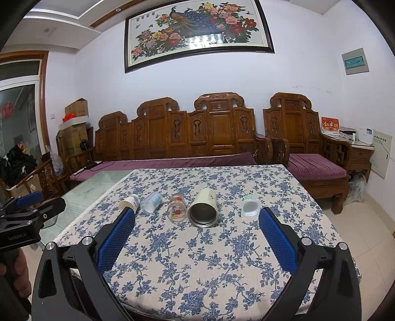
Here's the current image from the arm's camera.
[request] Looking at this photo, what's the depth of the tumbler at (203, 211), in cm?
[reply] 47.1 cm
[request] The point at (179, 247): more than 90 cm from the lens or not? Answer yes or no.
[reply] no
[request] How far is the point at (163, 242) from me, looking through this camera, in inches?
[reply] 15.6 in
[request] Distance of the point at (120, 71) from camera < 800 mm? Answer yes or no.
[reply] no
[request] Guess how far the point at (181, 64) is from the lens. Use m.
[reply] 1.426 m
